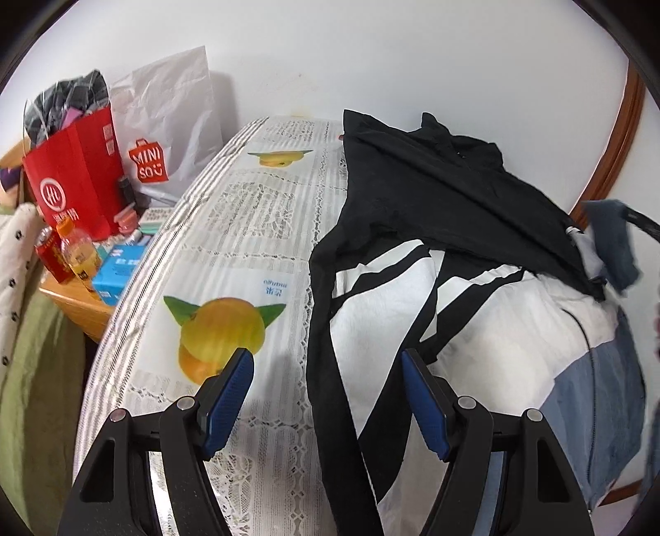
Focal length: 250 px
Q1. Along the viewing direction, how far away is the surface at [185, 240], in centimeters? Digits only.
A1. 19.1

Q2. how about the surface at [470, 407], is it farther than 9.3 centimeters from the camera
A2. No.

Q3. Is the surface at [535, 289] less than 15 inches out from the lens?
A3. Yes.

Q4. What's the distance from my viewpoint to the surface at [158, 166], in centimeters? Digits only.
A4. 36.6

